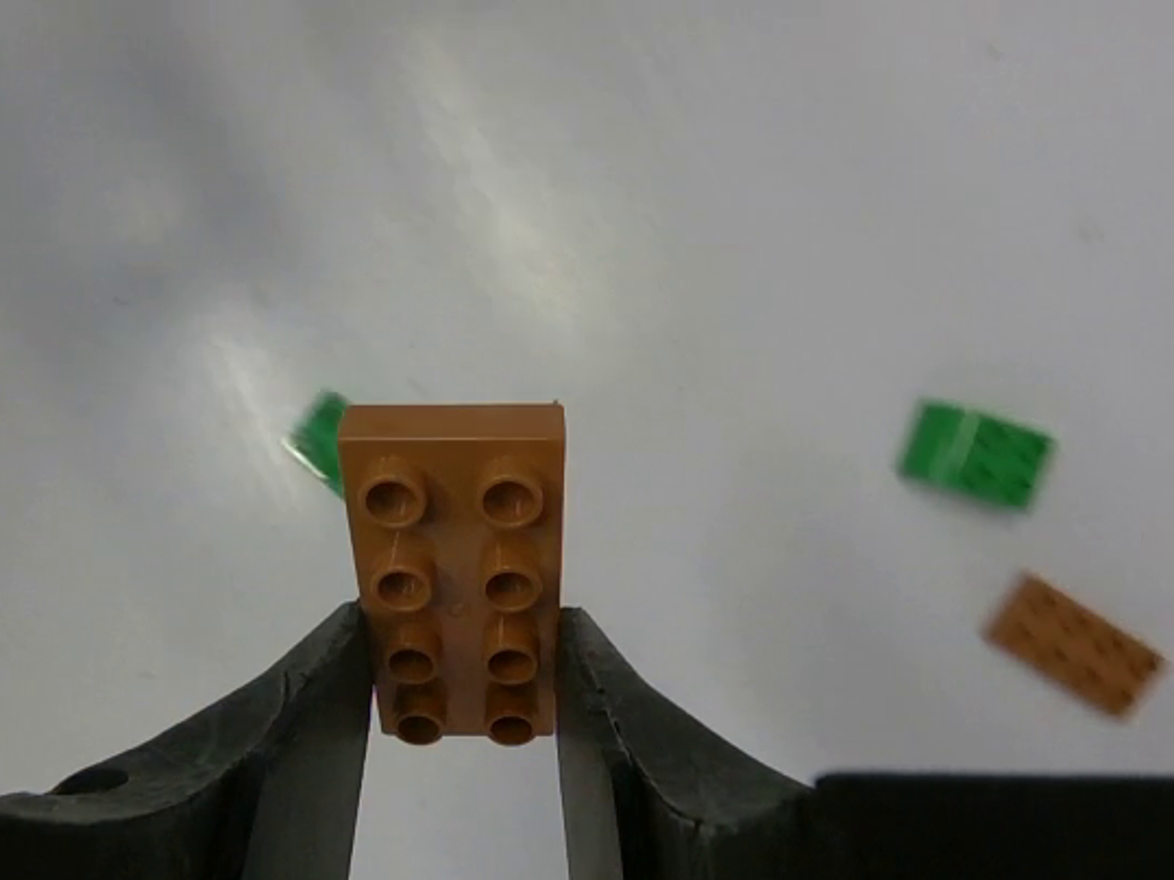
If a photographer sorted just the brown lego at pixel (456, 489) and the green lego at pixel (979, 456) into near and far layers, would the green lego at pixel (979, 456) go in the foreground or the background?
the background

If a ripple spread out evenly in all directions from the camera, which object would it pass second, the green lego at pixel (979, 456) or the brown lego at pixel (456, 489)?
the green lego

